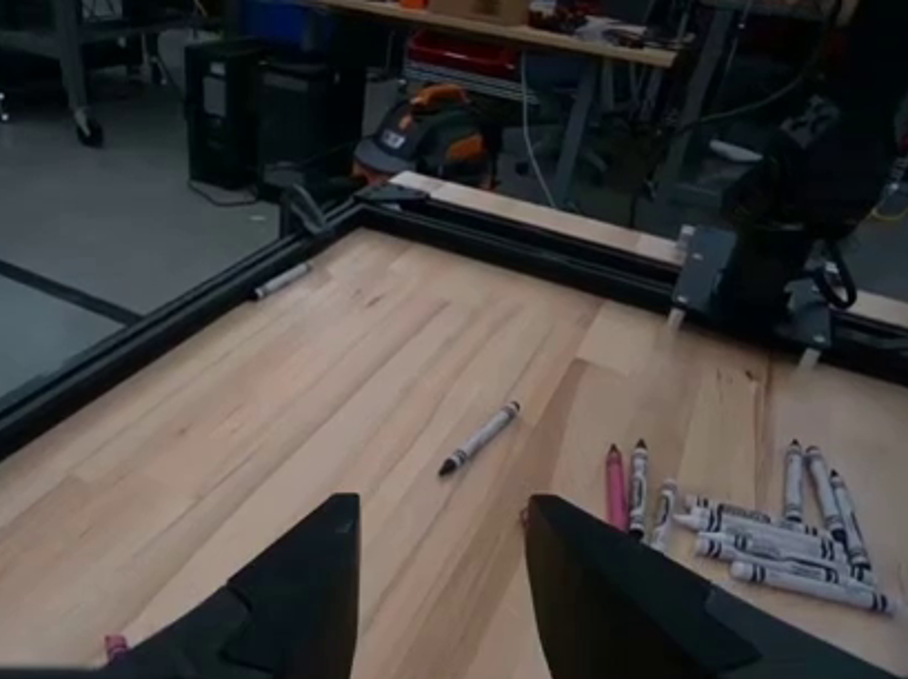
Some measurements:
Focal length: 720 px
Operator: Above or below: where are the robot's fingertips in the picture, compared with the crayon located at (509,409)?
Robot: below
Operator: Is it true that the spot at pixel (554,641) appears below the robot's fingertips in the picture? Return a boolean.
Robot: true
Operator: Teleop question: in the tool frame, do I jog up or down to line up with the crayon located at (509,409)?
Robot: down
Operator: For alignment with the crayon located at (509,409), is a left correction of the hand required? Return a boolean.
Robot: false
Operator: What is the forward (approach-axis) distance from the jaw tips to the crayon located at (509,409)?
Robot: 35.2 cm
